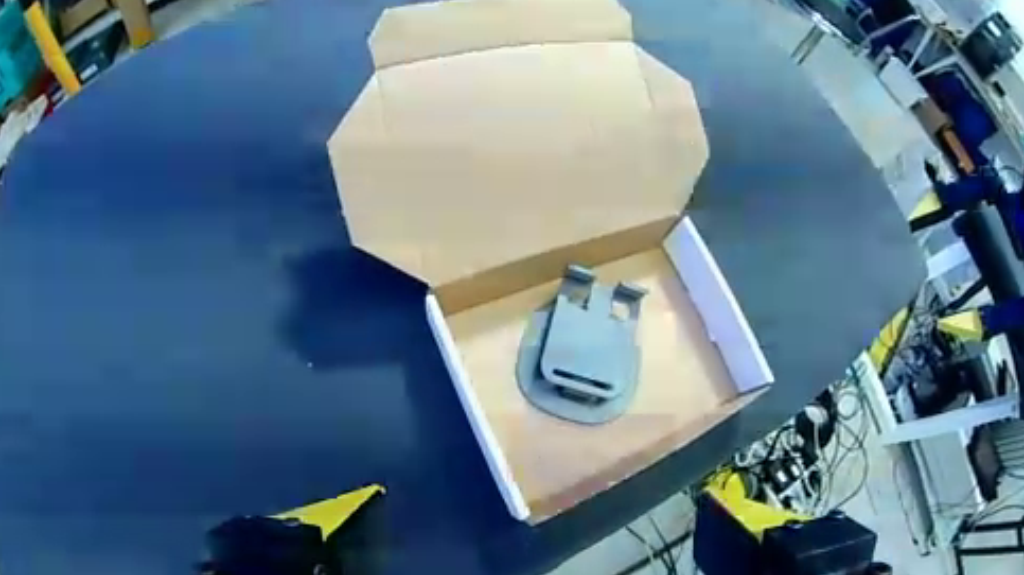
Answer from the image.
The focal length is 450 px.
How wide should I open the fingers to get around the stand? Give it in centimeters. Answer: Roughly 7.7 centimetres
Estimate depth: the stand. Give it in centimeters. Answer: Roughly 28.1 centimetres
